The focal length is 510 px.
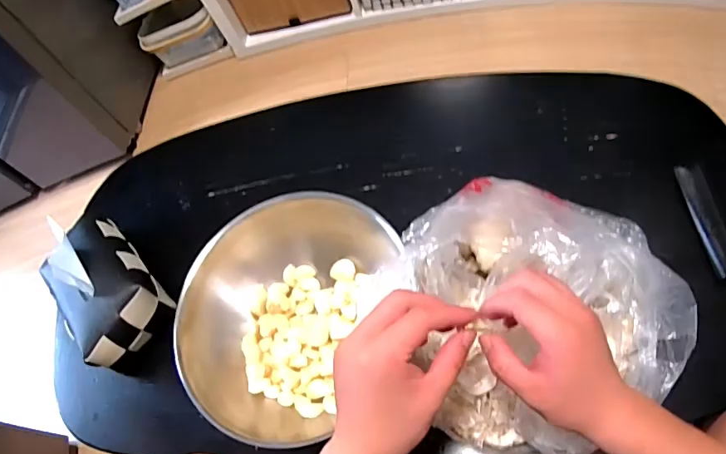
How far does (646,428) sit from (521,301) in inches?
5.01

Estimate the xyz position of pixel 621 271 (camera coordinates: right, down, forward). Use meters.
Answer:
(0.236, 0.033, 0.428)

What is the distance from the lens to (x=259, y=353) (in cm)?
52.0

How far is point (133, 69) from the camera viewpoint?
4.537ft

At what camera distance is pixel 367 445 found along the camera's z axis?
0.31m

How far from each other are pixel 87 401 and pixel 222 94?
1.07 meters

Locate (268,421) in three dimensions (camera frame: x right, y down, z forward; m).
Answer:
(-0.107, 0.207, 0.522)

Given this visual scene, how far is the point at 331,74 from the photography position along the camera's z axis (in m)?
1.38

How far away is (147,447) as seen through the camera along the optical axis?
0.54 m

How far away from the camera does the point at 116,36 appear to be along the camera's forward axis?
1287 mm

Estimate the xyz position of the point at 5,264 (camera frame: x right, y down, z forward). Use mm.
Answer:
(-1194, 45, 1400)

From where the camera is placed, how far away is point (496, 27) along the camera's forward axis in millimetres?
1284

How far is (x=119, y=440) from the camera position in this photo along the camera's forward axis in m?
0.55

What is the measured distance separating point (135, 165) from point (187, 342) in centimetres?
37.2

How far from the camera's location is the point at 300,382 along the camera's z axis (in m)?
0.51
